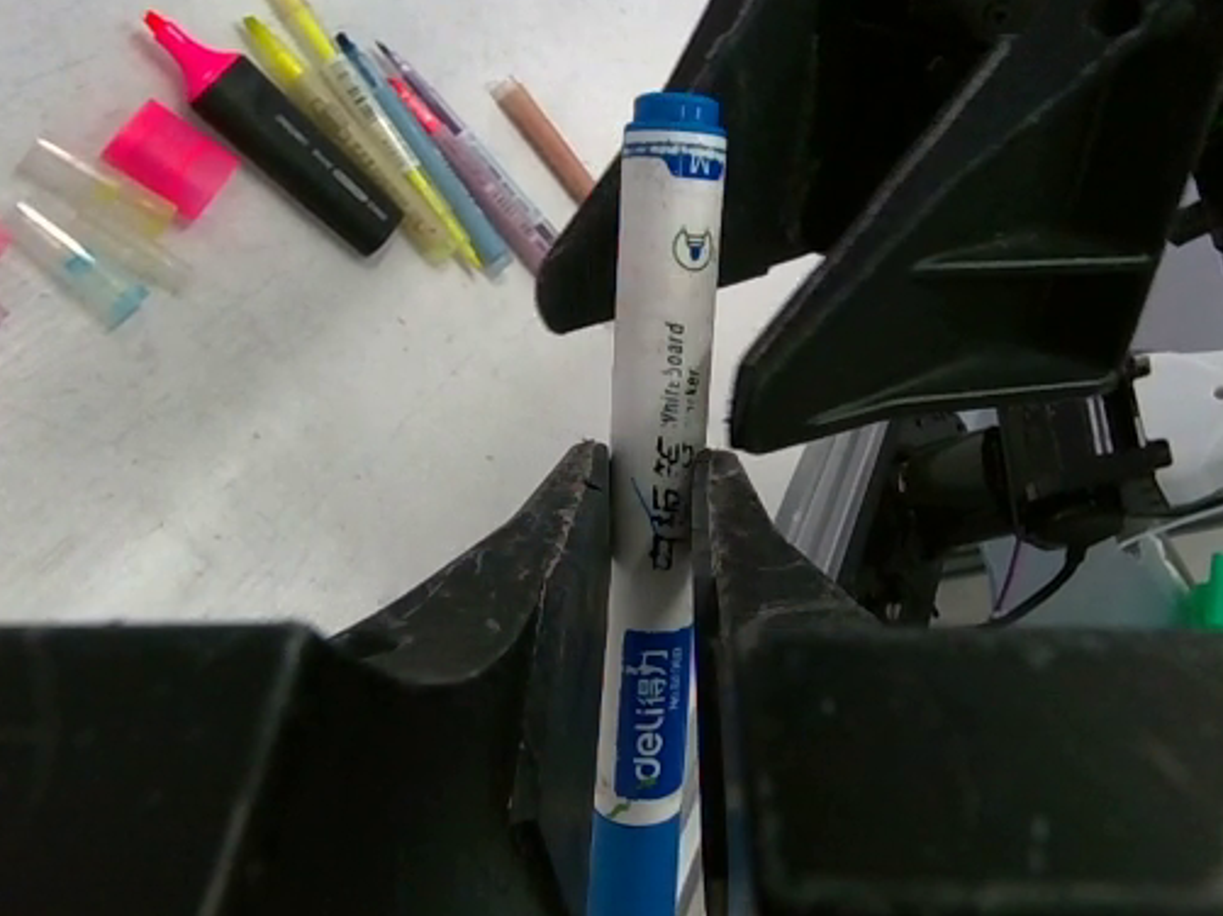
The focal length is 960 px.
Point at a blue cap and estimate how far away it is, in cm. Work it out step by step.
Position in the image: (656, 110)
Opposite edges: (634, 107), (719, 114)
Apparent size = sqrt((719 - 634)^2 + (114 - 107)^2) = 85 px
Physical size: about 1.2 cm
Distance = focal length * physical size / apparent size = 960 * 1.2 / 85 = 13.6 cm
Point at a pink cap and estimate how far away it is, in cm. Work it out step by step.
Position in the image: (159, 149)
Opposite edges: (149, 186), (192, 127)
Apparent size = sqrt((192 - 149)^2 + (186 - 127)^2) = 73 px
Physical size: about 2.3 cm
Distance = focal length * physical size / apparent size = 960 * 2.3 / 73 = 30.2 cm
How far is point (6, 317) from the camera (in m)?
0.249
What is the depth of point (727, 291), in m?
0.501
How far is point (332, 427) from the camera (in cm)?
31.0
